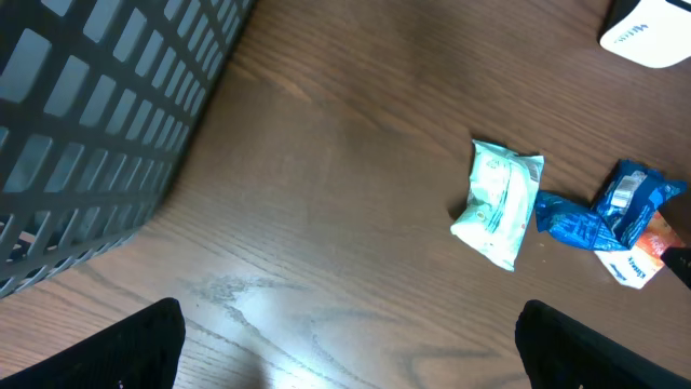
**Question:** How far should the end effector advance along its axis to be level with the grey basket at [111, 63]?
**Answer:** ~11.6 centimeters

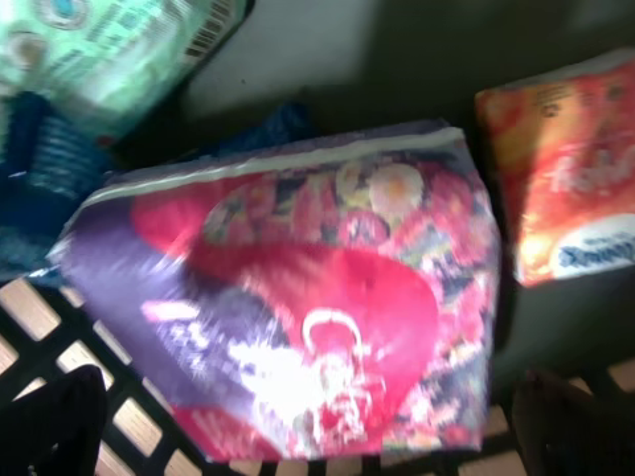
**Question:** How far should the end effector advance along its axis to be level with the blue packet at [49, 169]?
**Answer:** ~6.2 centimeters

